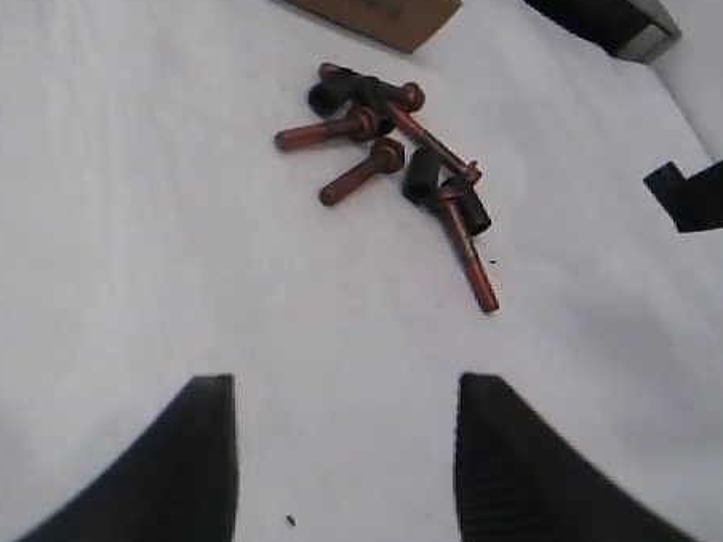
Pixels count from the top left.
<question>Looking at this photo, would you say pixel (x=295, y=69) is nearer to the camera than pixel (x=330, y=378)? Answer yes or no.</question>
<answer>no</answer>
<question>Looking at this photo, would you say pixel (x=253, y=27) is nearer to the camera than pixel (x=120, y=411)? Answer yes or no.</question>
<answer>no</answer>
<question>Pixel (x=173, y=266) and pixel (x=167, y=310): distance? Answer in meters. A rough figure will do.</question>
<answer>0.02 m</answer>
